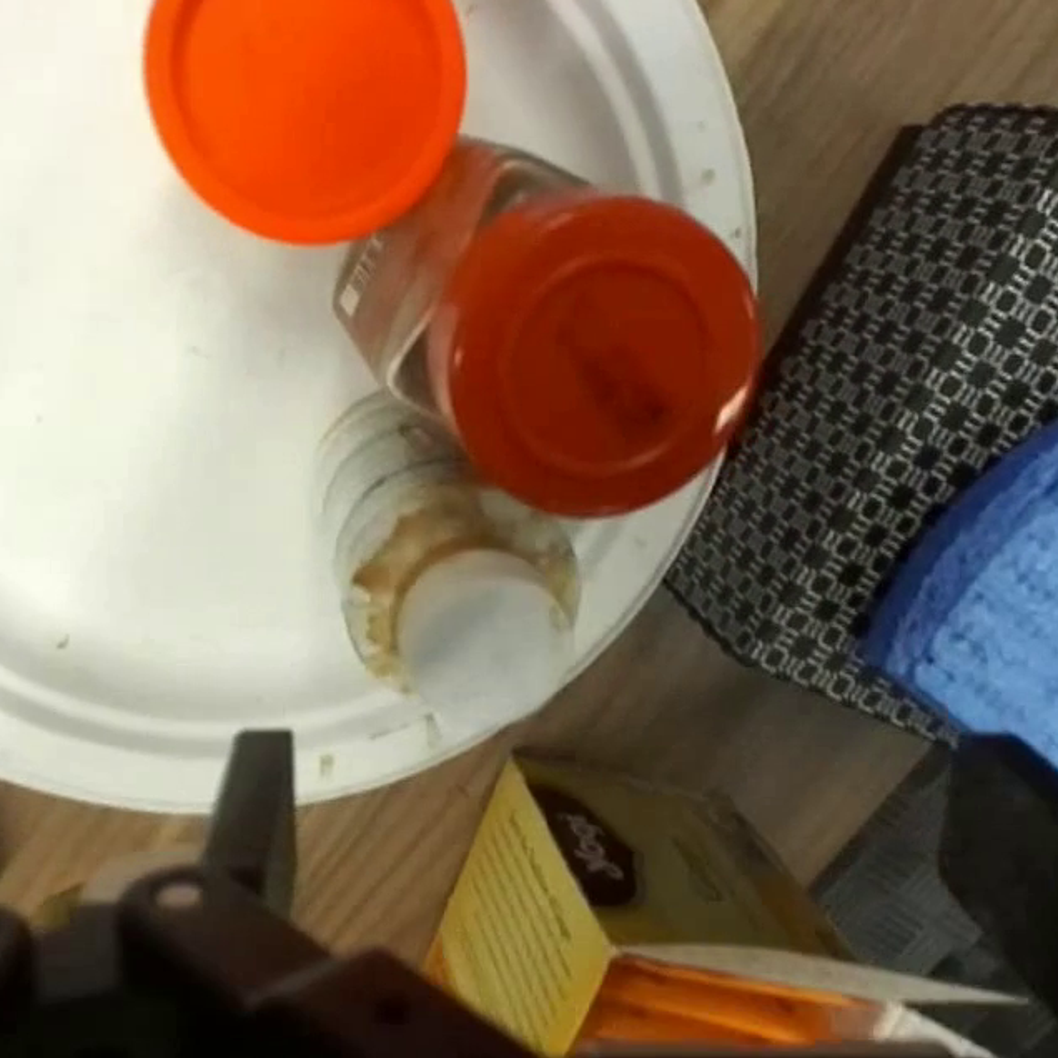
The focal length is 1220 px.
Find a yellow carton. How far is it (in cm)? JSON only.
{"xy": [636, 934], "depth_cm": 24.9}
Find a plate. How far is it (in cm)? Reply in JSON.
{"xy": [0, 380], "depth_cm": 25.5}
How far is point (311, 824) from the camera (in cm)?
31.4
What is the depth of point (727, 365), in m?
0.162
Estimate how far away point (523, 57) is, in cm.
23.9
